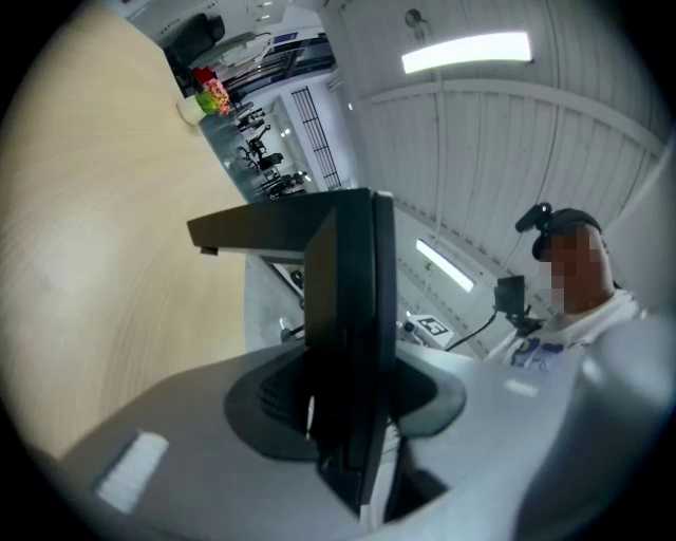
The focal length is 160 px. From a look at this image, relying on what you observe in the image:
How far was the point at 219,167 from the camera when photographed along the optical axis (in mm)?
553

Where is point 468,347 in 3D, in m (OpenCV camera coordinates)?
(2.786, 1.764, 2.701)

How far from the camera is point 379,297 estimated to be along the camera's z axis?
7.2 cm

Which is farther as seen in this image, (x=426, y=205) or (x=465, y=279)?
(x=426, y=205)

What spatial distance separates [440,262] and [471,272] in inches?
20.74

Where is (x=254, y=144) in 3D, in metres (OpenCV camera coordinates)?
(-2.532, -3.589, 3.671)

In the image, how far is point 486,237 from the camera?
5.072ft

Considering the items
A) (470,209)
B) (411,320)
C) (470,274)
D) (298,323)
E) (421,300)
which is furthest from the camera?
(421,300)

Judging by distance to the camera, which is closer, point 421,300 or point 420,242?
point 420,242

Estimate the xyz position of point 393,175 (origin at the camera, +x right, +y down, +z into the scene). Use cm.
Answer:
(97.3, -165.8, 261.9)

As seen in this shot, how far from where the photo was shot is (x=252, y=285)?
6.346 feet

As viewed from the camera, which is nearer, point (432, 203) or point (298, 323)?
point (432, 203)

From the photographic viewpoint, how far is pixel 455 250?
2.10 metres

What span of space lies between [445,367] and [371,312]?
4.6 cm

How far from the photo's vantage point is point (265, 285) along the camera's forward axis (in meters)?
2.33

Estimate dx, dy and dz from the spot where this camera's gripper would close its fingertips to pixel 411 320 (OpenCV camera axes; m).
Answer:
(0.124, 0.048, 0.164)

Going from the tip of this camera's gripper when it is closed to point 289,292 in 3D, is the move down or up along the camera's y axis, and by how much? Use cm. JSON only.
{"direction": "down", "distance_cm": 50.1}

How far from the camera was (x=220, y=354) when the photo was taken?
20.1 centimetres

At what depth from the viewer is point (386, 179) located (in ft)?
9.39

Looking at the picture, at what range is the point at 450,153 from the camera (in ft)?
4.65

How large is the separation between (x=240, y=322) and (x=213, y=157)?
735 millimetres

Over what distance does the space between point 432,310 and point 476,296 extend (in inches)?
60.55

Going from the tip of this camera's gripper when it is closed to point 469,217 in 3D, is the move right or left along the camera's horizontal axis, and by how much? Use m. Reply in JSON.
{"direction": "right", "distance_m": 1.635}

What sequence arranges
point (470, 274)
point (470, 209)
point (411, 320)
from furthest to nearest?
point (470, 274) > point (470, 209) > point (411, 320)

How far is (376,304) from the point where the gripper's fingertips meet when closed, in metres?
0.05

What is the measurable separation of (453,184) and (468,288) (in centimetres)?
137.6

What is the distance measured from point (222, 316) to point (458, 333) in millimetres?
3983
